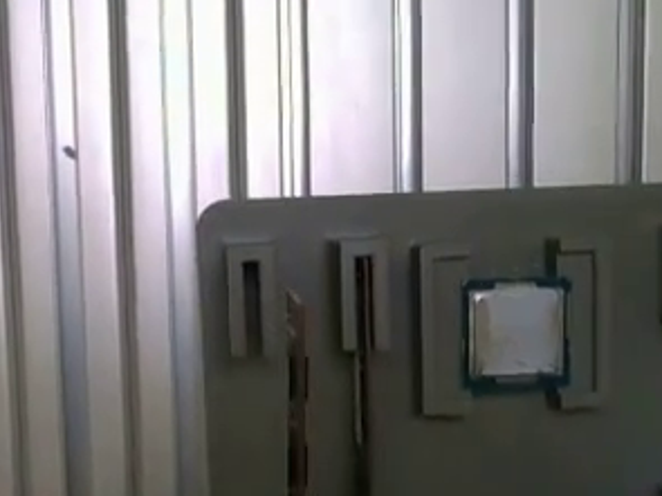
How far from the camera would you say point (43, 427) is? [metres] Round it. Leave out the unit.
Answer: 0.30
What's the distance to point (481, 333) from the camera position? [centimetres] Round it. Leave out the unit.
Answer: 30
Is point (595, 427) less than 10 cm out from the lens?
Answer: no
